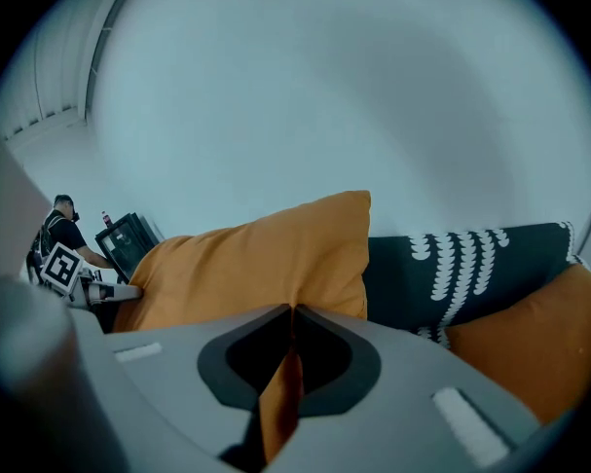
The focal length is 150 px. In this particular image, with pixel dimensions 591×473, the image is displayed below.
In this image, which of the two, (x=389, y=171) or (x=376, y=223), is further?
(x=376, y=223)

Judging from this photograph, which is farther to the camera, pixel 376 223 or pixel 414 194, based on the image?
pixel 376 223

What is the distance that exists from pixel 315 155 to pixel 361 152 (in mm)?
105

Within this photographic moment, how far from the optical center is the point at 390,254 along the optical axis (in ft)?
1.063

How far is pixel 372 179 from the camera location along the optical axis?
0.993ft

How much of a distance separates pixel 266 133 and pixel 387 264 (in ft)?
1.464

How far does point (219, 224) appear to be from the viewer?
1.918 ft

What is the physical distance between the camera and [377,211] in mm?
338

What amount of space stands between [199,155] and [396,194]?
0.623 meters

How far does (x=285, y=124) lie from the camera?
11.77 inches

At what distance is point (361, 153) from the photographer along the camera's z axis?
28.1cm

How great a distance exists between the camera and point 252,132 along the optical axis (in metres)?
0.335

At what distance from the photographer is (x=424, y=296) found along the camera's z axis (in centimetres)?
29.1

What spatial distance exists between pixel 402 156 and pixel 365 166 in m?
0.085

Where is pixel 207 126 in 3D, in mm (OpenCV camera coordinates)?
(-277, -348, 357)

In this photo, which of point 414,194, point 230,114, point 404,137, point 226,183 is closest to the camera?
point 404,137

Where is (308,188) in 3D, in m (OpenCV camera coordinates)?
(0.033, -0.126, 0.373)
